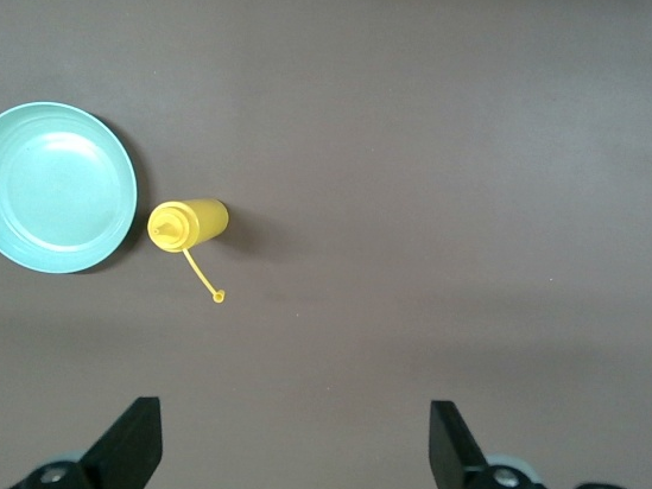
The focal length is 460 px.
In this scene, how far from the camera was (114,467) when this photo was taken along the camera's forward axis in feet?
0.387

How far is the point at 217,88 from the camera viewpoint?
1.776ft

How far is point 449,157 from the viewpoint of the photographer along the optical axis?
55.2 centimetres

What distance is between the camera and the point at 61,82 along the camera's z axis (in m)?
0.541

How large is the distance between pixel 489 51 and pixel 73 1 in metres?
0.489

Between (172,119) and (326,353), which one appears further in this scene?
(326,353)

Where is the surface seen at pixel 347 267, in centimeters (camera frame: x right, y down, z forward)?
(2.7, 2.9, 57.0)

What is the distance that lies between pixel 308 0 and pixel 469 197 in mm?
300

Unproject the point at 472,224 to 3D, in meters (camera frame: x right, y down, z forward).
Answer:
(0.180, -0.024, 0.564)

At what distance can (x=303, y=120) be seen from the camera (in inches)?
21.50

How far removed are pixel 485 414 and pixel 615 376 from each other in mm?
177

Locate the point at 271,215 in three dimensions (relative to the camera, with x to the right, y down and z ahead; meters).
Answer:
(-0.066, -0.035, 0.561)

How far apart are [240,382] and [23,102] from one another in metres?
0.431

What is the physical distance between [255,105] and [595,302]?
19.27 inches

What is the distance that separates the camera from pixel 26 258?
0.552 metres

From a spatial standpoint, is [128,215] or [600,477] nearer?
[128,215]

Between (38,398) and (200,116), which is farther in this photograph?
(38,398)

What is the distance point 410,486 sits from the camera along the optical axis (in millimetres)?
615

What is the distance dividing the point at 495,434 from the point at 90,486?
1.973 ft

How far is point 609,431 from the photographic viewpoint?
1.977 feet

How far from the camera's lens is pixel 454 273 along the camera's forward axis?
57.3cm
